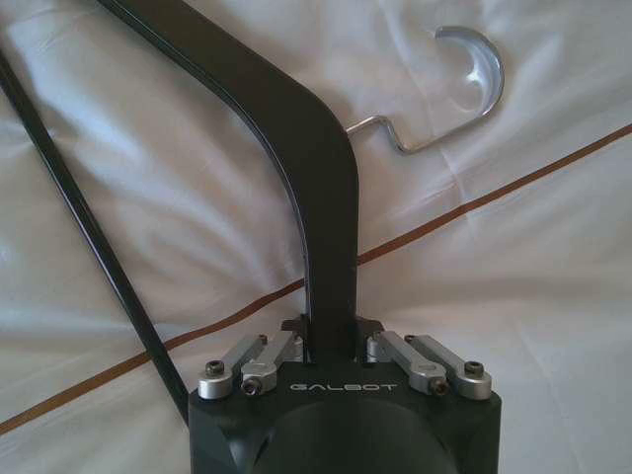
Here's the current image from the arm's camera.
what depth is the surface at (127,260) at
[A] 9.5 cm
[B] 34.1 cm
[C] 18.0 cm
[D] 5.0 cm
C
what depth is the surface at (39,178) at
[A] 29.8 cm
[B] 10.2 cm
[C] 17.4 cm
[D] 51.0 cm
C
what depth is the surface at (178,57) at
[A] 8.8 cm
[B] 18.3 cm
B
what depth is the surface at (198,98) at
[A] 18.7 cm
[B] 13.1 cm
A
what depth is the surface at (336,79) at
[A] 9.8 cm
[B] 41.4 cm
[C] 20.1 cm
C
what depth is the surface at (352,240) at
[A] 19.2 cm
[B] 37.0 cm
A
